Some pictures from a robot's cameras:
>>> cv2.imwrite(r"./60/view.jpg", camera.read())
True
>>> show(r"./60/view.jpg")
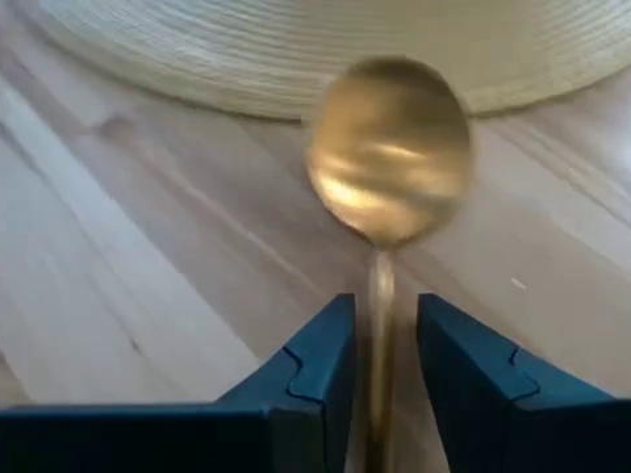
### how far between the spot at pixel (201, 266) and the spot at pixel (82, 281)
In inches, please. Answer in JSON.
{"result_in": 1.3}

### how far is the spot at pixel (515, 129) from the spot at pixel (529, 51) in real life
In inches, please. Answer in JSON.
{"result_in": 1.5}

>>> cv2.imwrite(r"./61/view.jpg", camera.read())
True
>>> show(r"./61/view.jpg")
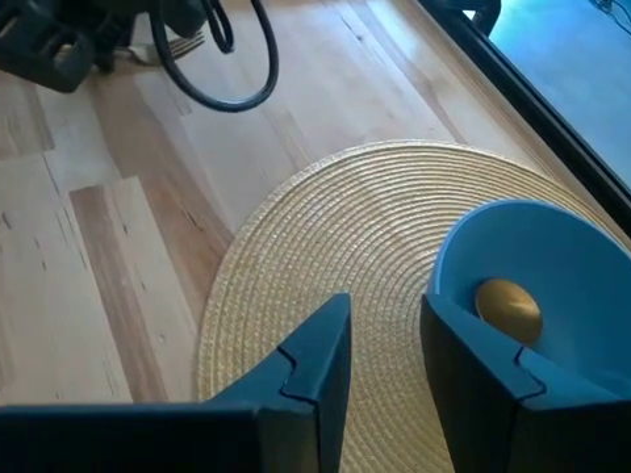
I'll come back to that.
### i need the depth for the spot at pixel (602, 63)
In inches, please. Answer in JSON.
{"result_in": 82.4}

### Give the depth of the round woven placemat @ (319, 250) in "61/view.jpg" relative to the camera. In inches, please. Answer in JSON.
{"result_in": 12.0}

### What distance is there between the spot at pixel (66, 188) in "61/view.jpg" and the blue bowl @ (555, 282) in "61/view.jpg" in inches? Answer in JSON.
{"result_in": 13.5}

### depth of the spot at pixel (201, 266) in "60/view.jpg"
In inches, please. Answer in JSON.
{"result_in": 4.8}

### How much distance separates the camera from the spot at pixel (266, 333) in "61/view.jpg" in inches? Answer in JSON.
{"result_in": 10.5}

